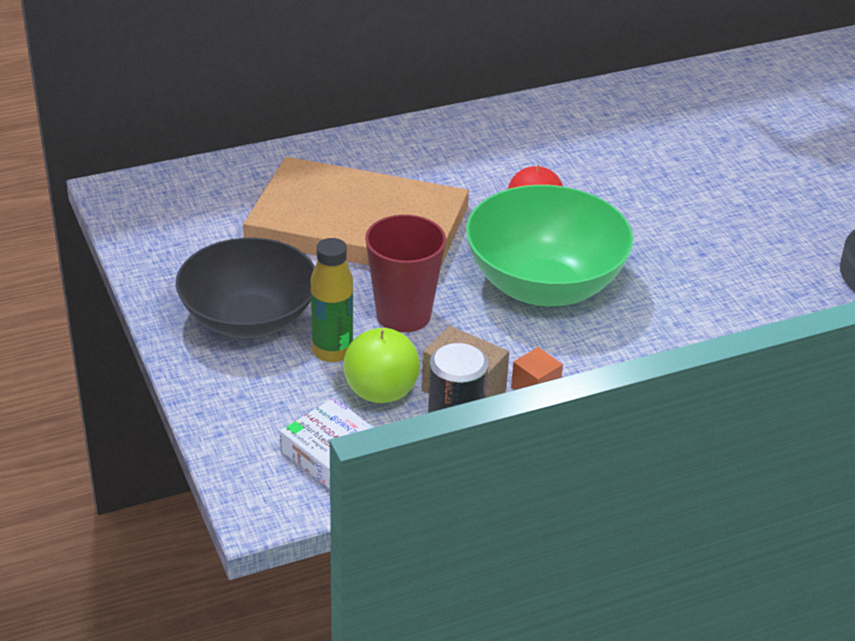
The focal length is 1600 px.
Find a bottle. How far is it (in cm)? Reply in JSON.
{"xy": [331, 301], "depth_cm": 160.2}
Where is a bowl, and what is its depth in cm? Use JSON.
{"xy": [548, 243], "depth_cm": 180.3}
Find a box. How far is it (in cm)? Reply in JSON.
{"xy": [346, 206], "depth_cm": 182.4}
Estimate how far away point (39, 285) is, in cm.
275.9
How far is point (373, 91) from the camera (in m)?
2.078
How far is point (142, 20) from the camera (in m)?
1.886
